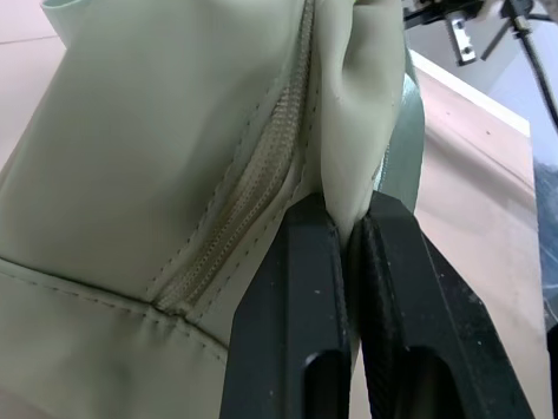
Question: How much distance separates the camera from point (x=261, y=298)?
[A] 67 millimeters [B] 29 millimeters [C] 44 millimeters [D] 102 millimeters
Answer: A

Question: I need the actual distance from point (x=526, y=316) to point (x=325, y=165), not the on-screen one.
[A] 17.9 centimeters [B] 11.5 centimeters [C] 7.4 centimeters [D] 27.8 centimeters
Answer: D

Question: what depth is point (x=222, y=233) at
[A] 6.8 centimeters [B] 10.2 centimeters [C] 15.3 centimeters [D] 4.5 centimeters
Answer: B

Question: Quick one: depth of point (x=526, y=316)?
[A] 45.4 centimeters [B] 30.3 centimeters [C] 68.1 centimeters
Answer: B

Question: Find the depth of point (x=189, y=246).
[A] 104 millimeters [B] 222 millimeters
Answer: A

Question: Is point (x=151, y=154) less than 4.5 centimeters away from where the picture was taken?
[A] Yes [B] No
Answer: B

